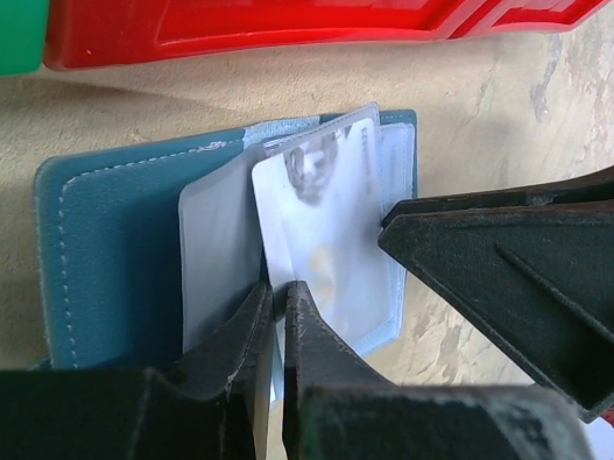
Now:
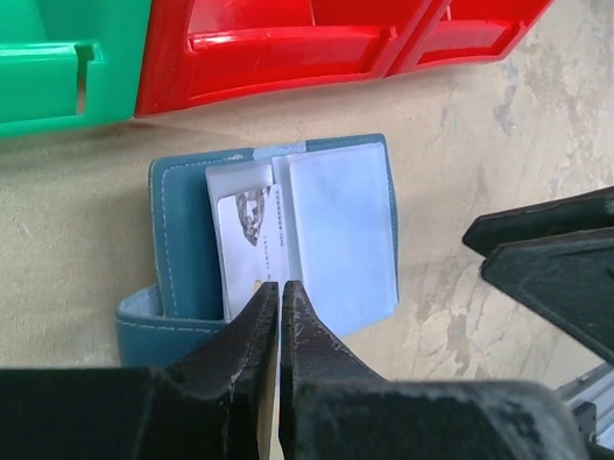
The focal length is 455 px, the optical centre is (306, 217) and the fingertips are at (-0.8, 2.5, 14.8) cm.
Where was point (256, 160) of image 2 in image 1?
[248, 145]
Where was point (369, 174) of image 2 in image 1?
[392, 162]
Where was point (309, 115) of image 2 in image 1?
[329, 78]
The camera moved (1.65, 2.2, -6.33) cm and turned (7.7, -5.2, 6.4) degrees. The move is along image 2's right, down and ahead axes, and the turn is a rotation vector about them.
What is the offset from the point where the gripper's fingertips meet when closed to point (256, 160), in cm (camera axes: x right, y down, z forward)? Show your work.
Match in image 1: (248, 145)
Lens distortion: small
Without the rotation = (248, 145) rotated by (-7.7, 5.2, -6.4) degrees = (286, 211)
Disparity in y = 211 - 160 = 51 px
Pixels from centre = 211 - 217 = -6 px
Depth = (focal length * move down - pixels from centre * move ahead) / disparity = (455 * 2.2 - (-6) * (-6.33)) / 51 = (1001 - 37.98) / 51 = 963.02 / 51 = 18.9 cm
Right of the camera = (x - centre x) * depth / focal length = (256 - 306) * 18.9 / 455 = -2.1 cm
Down from the camera = (y - centre y) * depth / focal length = (160 - 217) * 18.9 / 455 = -2.4 cm
Offset = (right, down, depth) - fingertips = (-2.1, -2.4, 18.9) - (-0.8, 2.5, 14.8) = (-1.3, -4.9, 4.1) cm
Between the fingers? no
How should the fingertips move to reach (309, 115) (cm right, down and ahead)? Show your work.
Match in image 1: (329, 78)
Lens distortion: small
Without the rotation = (329, 78) rotated by (-7.7, 5.2, -6.4) degrees = (357, 138)
Disparity in x = 357 - 309 = 48 px
Pixels from centre = 357 - 306 = 51 px
Depth = (focal length * move right - pixels from centre * move ahead) / disparity = (455 * 1.65 - 51 * (-6.33)) / 48 = (750.75 - (-322.83)) / 48 = 1073.58 / 48 = 22.4 cm
Right of the camera = (x - centre x) * depth / focal length = (309 - 306) * 22.4 / 455 = 0.1 cm
Down from the camera = (y - centre y) * depth / focal length = (115 - 217) * 22.4 / 455 = -5.0 cm
Offset = (right, down, depth) - fingertips = (0.1, -5.0, 22.4) - (-0.8, 2.5, 14.8) = (0.9, -7.5, 7.6) cm
Between the fingers? no
